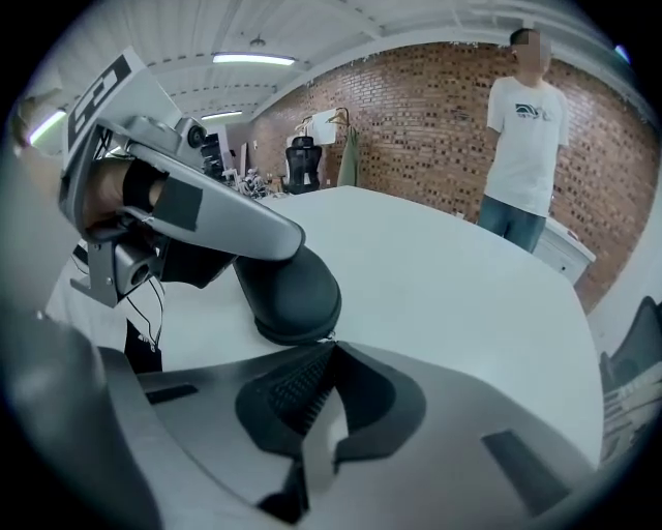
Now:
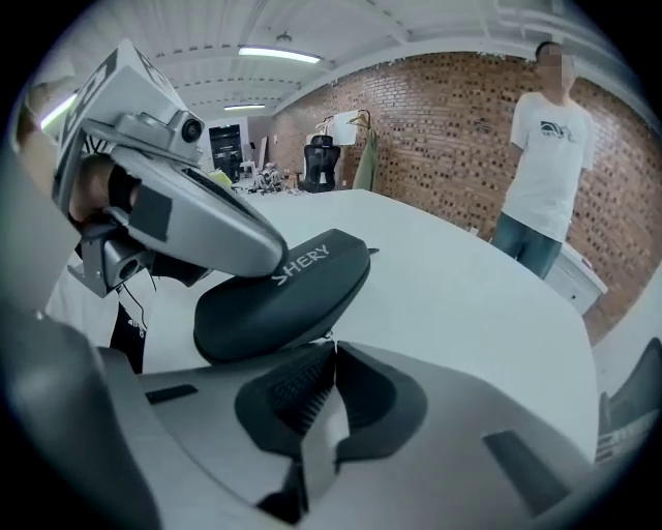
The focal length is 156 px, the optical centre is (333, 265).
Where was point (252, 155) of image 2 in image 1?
[233, 163]
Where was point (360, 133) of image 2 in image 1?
[340, 130]
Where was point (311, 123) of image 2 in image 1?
[290, 125]
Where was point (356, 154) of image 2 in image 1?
[337, 152]
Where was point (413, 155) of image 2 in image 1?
[393, 148]
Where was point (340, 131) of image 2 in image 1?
[320, 131]
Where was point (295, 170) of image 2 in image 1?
[278, 173]
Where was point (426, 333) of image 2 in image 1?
[424, 312]
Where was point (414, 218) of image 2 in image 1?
[400, 210]
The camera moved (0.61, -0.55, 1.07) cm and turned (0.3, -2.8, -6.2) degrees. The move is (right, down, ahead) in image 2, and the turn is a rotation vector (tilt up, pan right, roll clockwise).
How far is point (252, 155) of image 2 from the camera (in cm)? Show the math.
Same point in image 1: (233, 163)
Lens distortion: too large to triangulate
Estimated depth ~ 648.6 cm
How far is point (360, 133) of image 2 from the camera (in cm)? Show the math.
Same point in image 1: (340, 130)
Lens distortion: too large to triangulate
Estimated depth ~ 170.5 cm
